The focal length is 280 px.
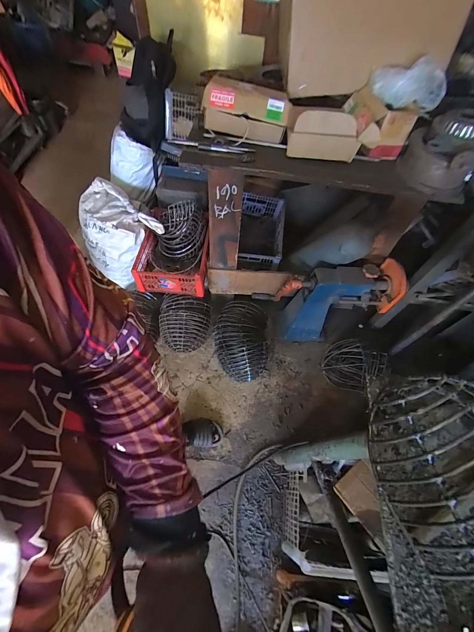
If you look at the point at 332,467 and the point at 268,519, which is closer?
the point at 332,467

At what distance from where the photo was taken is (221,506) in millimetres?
1075

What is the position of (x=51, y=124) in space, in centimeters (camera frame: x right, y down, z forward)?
(-134.6, -139.4, 205.8)

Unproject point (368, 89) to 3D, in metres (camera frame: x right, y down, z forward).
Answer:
(0.441, -0.763, 0.952)

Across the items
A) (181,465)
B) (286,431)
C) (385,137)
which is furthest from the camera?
(286,431)

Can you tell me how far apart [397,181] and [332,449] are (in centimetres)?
83.1

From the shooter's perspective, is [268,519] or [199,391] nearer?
[268,519]

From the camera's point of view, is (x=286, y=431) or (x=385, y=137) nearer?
(x=385, y=137)

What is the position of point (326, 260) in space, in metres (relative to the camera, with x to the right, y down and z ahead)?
(0.372, -0.231, 1.184)

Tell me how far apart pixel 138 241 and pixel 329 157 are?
88.2 centimetres

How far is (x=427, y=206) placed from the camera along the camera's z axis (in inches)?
45.65

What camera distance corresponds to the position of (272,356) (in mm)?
1397

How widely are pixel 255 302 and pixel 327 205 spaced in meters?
0.70

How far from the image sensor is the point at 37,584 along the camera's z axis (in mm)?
214

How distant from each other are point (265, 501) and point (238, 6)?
220.4 cm

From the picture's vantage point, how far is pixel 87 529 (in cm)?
24.9

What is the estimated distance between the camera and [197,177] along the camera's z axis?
1.39 m

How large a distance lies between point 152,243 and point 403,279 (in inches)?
43.66

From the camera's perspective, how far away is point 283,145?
96.1 cm

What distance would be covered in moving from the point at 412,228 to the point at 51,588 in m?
1.53

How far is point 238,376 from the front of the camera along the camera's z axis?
4.170 feet

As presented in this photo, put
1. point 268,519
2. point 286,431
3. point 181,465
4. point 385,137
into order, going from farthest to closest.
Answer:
point 286,431
point 268,519
point 385,137
point 181,465

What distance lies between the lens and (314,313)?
1.28m
